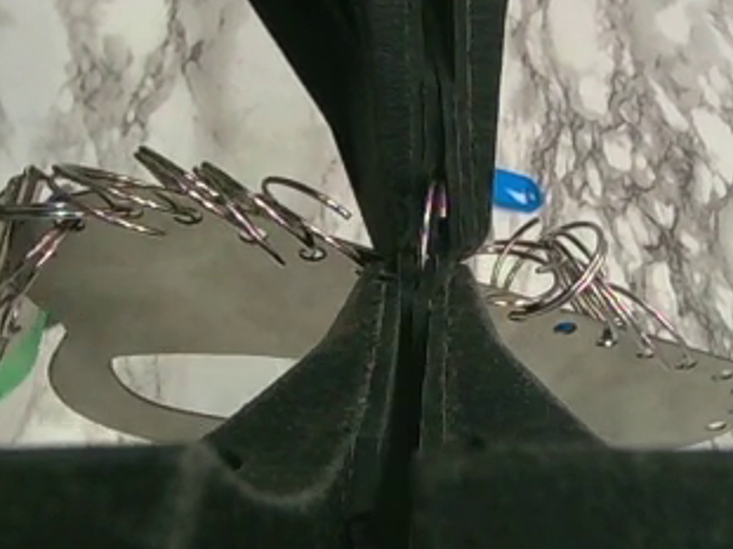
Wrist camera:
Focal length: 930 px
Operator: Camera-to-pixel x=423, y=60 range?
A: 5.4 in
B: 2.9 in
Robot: A: 5.4 in
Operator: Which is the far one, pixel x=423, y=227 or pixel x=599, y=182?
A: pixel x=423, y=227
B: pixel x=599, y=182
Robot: B: pixel x=599, y=182
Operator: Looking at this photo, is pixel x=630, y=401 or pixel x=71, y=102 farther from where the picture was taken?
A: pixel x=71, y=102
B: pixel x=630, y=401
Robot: A: pixel x=71, y=102
